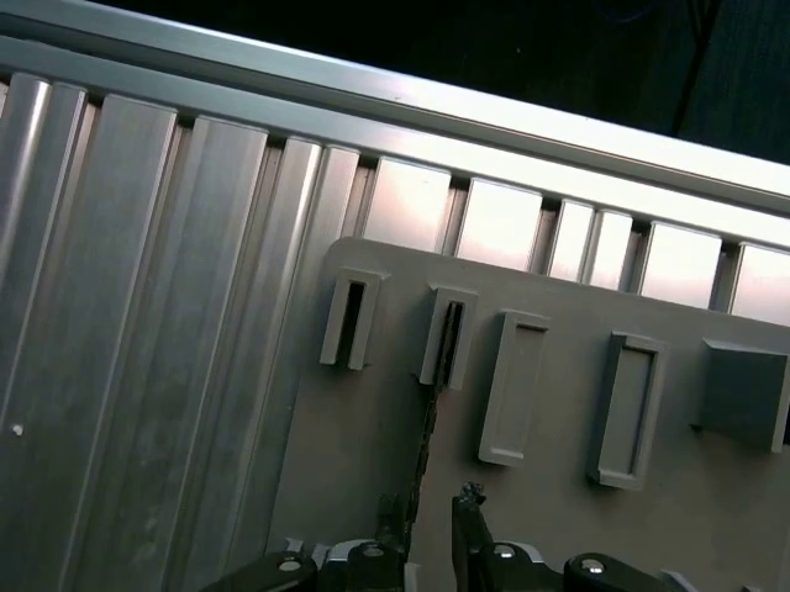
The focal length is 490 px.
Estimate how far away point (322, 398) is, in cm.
19.8
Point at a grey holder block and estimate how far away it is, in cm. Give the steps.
Pixel: (630, 401)
Opposite edges: (613, 487), (641, 336)
Span in the image = sqrt((641 - 613)**2 + (487 - 336)**2) = 154 px
Physical span ~ 5.9 cm
Distance = focal length * physical span / span in the image = 490 * 5.9 / 154 = 18.8 cm
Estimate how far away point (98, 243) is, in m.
0.201
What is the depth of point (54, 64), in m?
0.201
